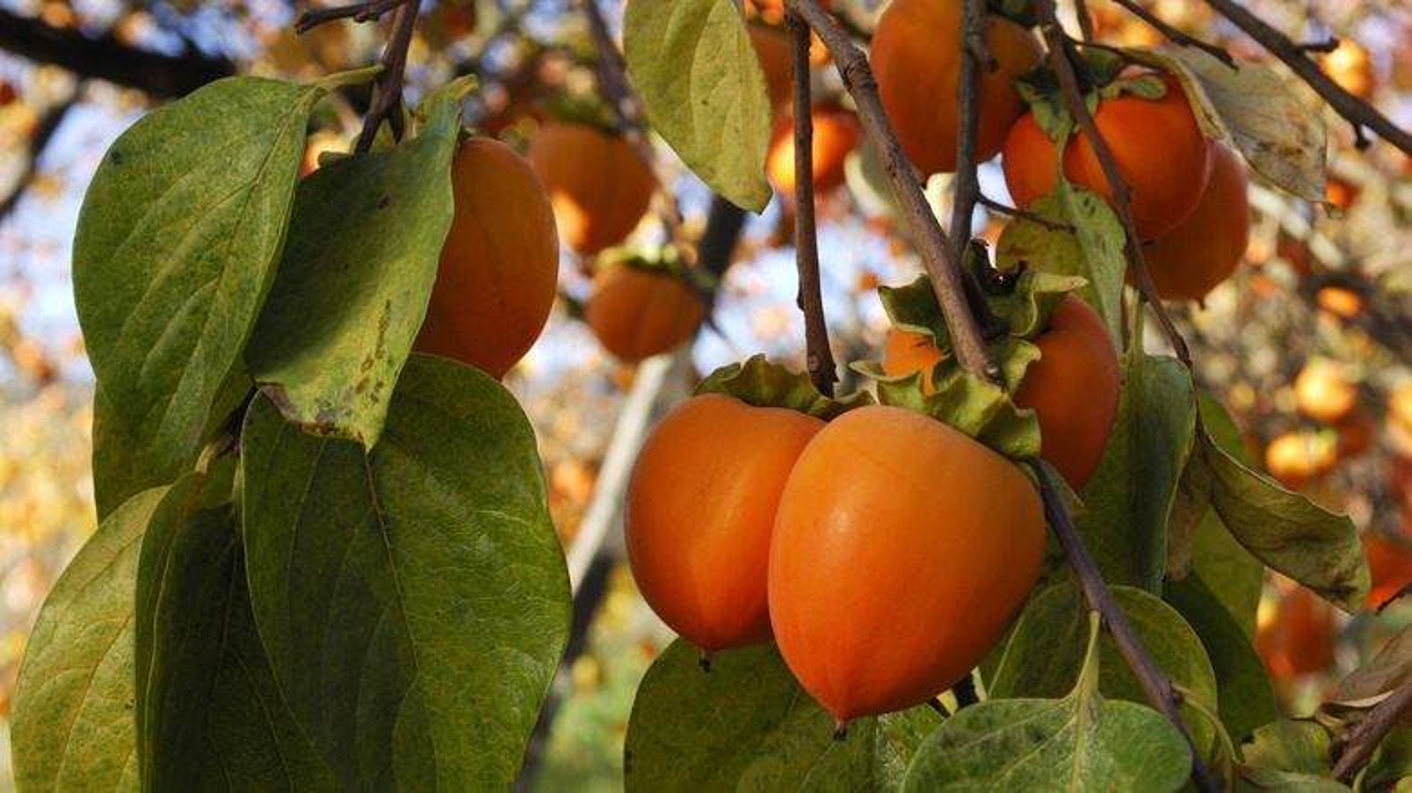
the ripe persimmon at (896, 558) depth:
17 in.
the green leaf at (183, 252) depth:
18 in.
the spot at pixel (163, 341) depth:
18 in.
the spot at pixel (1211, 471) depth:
20 in.
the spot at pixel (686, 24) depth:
19 in.
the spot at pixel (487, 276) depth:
19 in.
